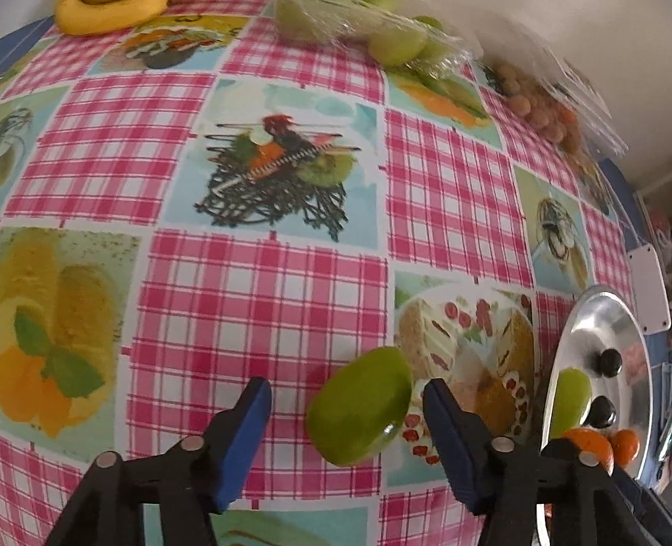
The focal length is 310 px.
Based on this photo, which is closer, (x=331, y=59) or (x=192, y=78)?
(x=192, y=78)

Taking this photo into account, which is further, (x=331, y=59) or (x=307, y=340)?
(x=331, y=59)

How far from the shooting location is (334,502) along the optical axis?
4.59 inches

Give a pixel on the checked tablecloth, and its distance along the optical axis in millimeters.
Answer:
[258, 298], 139 millimeters

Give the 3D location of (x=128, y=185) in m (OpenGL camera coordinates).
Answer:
(-0.111, 0.049, -0.137)

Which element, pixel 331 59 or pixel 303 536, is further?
pixel 331 59

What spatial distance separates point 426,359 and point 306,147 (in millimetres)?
138

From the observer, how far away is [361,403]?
10.7 centimetres

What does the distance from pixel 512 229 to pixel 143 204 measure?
0.241m

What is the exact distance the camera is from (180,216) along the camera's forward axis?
0.141 metres

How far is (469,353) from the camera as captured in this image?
0.531 feet

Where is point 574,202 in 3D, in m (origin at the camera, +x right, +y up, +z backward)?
(0.254, 0.082, -0.257)

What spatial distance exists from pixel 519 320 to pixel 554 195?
15.6 centimetres

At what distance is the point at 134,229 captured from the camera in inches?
5.17

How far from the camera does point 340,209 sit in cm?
16.7

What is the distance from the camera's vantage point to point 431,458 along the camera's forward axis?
0.445 ft

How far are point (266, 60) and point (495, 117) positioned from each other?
8.78 inches

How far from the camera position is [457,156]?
212 mm
